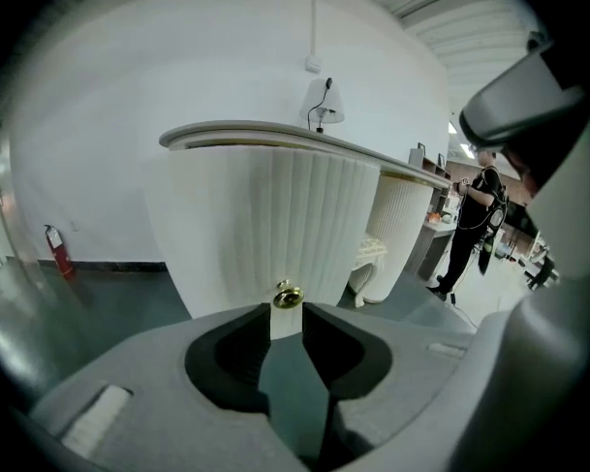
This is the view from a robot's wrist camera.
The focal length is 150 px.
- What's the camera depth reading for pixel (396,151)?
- 98.0 cm
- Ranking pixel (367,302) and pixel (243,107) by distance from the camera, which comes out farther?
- Pixel (367,302)
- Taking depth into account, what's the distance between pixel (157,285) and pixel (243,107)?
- 119.4 cm
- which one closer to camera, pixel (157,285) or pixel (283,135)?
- Pixel (283,135)
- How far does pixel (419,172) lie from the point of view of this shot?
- 41.0 cm
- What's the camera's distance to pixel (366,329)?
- 6.2 cm
